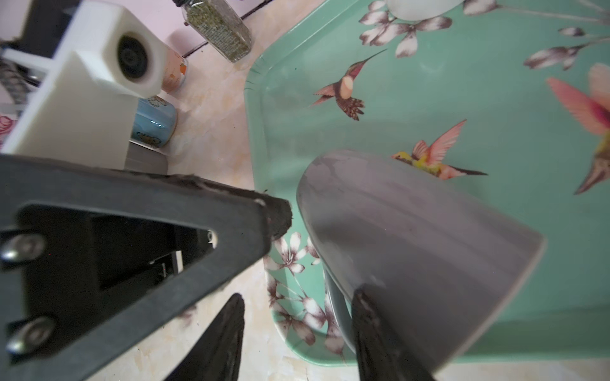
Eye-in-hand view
What lateral offset do the fingertips have to make up to be aligned with the tray at pixel [484, 60] in millimetres?
right by 137 mm
How far ahead, along the approach direction, is the tray at pixel [484, 60] from the gripper fingers in millimetres?
110 mm
Looking through the gripper camera, what's the vertical distance between the gripper's aim line and the tray at pixel [484, 60] in millimetres?
up by 91 mm
